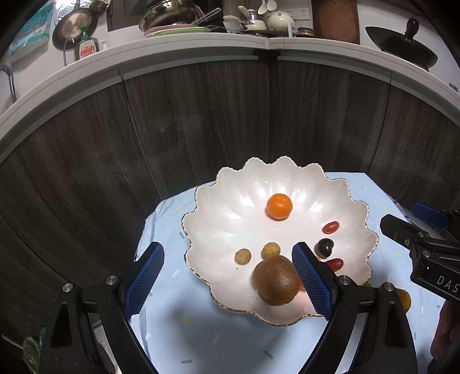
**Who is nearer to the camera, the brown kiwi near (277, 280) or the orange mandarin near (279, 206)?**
The brown kiwi is the nearer one.

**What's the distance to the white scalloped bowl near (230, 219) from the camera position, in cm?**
About 29.7 cm from the camera.

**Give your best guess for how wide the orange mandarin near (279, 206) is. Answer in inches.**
It's about 1.7 in across.

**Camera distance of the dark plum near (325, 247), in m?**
Looks like 0.224 m.

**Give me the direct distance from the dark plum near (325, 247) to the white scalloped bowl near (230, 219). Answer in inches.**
roughly 6.4 in

